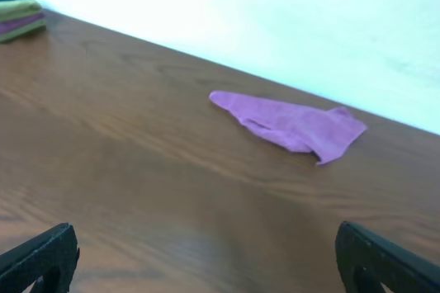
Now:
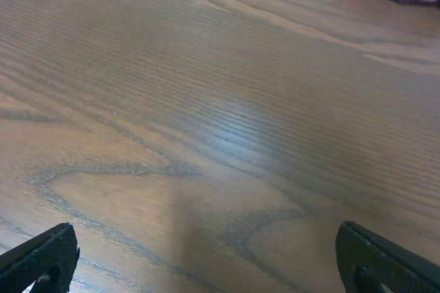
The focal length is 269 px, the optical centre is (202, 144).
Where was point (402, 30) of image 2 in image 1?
[291, 172]
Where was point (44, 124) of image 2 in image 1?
hidden
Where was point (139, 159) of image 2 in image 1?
[128, 267]
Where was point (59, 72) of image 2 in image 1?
[79, 208]
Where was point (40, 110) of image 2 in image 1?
hidden
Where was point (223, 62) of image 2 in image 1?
[181, 198]
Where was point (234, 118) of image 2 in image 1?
[186, 237]
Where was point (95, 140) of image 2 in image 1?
[101, 255]
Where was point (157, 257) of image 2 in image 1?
out of view
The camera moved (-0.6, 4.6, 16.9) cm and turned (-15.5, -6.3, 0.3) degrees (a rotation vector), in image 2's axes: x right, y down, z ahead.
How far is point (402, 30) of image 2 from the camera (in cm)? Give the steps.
Same point in image 1: (291, 172)
Lens distortion: small
Corrected for the turn = (291, 172) rotated by (15.5, 6.3, -0.3) degrees = (326, 98)
Shift in x = 326 - 402 = -76 px
Pixels from centre = 326 - 202 = 124 px
Depth = (focal length * move right - pixels from centre * move ahead) / shift = (269 * (-0.6) - 124 * 16.9) / (-76) = (-161.4 - 2095.6) / (-76) = -2257 / (-76) = 29.7 cm
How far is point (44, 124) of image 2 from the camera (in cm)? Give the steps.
Same point in image 1: hidden, so can't triangulate
Estimated depth ~ 20.3 cm
